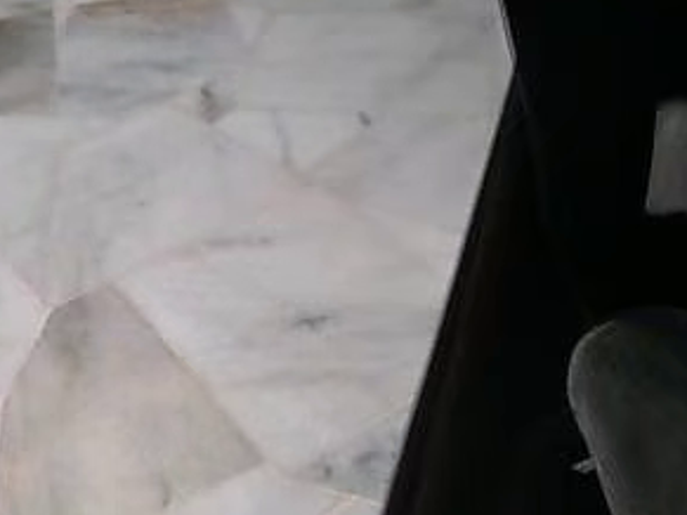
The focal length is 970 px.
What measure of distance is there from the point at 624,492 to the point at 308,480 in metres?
0.847

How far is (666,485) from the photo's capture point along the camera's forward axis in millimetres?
87

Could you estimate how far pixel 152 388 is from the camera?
3.267 ft

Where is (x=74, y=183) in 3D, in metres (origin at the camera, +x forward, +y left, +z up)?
(1.255, 0.356, 0.098)

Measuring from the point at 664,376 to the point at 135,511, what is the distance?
0.863 metres

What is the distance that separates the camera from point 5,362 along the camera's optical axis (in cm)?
102.2

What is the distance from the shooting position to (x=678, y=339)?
0.089m

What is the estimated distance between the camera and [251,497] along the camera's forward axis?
0.903 m

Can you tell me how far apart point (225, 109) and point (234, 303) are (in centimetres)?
38.9

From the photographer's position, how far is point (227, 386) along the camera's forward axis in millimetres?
1000

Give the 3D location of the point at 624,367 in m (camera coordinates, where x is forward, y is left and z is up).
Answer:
(0.092, -0.025, -0.010)

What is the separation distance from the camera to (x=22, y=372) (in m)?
1.011

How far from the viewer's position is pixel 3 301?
109.2 centimetres

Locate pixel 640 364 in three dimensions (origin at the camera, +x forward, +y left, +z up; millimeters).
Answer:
(90, -26, -10)

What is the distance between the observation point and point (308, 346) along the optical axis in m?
1.043
